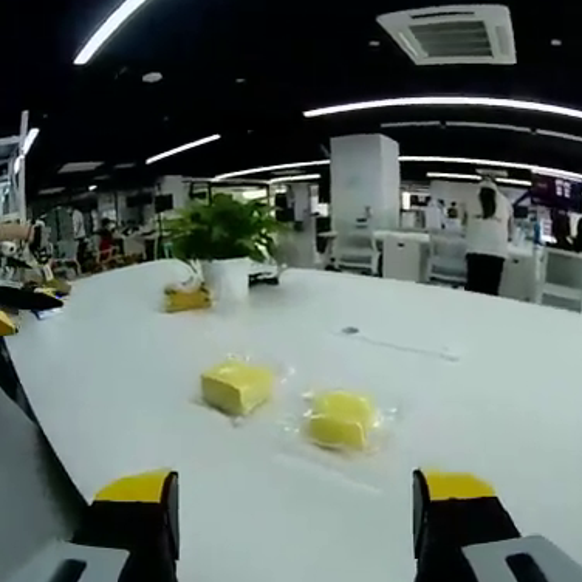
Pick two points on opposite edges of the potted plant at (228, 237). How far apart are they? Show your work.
True size ≈ 25.7 cm
Edge pixels: (200, 264), (264, 205)
Size in pixels = √((264 - 200)² + (264 - 205)²) = 87 px
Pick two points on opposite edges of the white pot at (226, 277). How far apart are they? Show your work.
True size ≈ 13.1 cm
Edge pixels: (205, 283), (249, 279)
Size in pixels = √((249 - 205)² + (283 - 279)²) = 44 px
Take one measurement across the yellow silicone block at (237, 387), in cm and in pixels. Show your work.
True size ≈ 9.9 cm
Edge pixels: (202, 379), (270, 396)
Size in pixels = √((270 - 202)² + (396 - 379)²) = 70 px
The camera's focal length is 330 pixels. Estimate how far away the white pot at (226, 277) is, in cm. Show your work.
Depth = focal length · true size / size in pixels = 330 · 13.1 / 44 = 98.2 cm
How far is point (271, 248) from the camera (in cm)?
97.8
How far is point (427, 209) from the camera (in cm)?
506.9
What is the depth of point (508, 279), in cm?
250.1
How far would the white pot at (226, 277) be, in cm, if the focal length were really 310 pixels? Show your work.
Depth = focal length · true size / size in pixels = 310 · 13.1 / 44 = 92.3 cm
